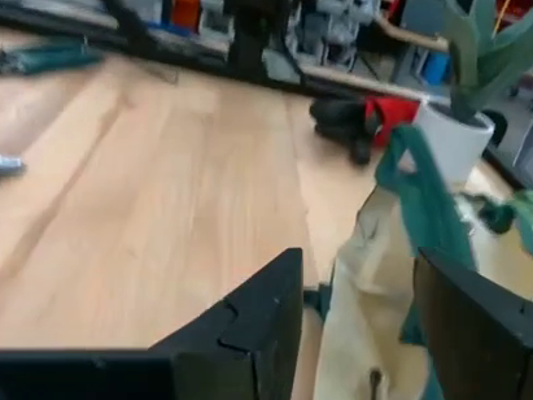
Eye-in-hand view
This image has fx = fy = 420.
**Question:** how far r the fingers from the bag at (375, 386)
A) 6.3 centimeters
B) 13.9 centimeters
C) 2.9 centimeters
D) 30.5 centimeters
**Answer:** B

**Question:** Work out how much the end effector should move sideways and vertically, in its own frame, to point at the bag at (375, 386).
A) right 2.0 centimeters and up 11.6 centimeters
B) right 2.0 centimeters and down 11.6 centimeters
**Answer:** B

